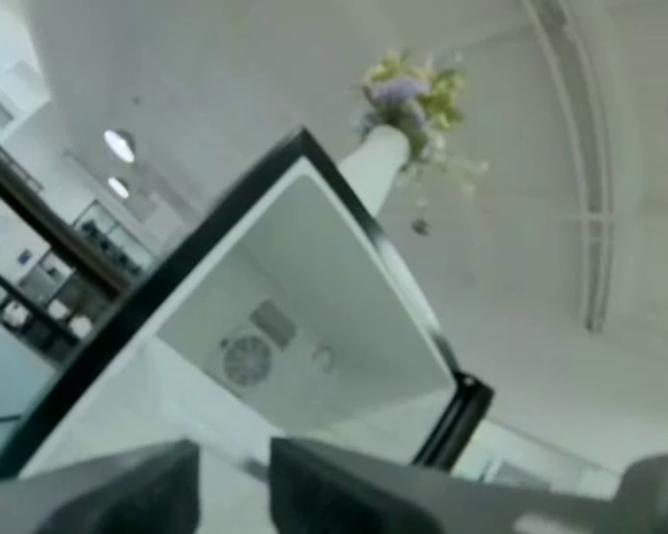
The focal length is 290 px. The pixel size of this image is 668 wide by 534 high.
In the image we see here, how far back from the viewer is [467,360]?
10.092 feet

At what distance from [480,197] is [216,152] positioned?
2.857 meters

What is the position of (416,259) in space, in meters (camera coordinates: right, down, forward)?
(0.879, -0.086, 3.257)

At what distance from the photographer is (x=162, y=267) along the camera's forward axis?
0.553ft

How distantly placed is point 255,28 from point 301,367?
9.226 feet

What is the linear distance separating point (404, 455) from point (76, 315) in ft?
17.464

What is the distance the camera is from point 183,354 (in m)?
0.351

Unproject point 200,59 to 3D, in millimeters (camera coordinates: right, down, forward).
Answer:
(-1148, -2115, 2390)

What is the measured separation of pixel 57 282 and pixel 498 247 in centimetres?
617.7

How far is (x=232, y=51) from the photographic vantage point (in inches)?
90.81

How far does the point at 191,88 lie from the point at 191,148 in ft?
2.754

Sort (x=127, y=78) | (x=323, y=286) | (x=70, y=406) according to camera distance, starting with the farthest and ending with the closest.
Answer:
(x=127, y=78), (x=323, y=286), (x=70, y=406)

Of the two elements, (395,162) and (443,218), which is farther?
(443,218)

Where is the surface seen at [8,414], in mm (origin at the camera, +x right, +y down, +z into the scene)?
(-407, 195, 194)

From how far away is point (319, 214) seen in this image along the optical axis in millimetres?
275

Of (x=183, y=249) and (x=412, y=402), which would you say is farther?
(x=412, y=402)

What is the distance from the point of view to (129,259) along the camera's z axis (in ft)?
14.007

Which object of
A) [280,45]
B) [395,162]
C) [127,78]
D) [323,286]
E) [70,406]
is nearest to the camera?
[70,406]

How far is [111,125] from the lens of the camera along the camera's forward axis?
3.178 m

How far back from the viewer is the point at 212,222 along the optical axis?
0.191m

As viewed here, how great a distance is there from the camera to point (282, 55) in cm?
227.7

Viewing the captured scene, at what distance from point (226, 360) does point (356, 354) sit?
21.0 centimetres

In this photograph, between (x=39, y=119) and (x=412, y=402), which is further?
(x=39, y=119)
